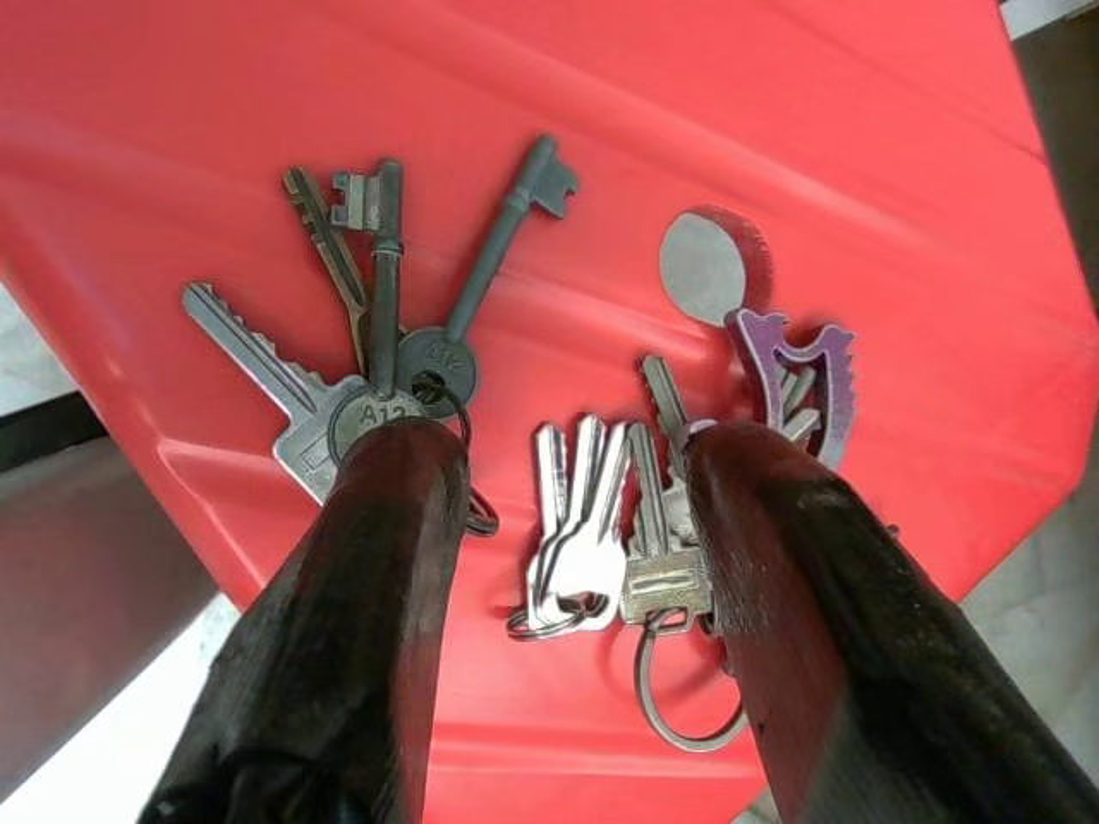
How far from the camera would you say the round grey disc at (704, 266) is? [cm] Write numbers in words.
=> sixteen centimetres
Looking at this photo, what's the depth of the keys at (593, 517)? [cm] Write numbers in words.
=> fifteen centimetres
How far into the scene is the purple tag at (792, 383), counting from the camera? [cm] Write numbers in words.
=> seventeen centimetres
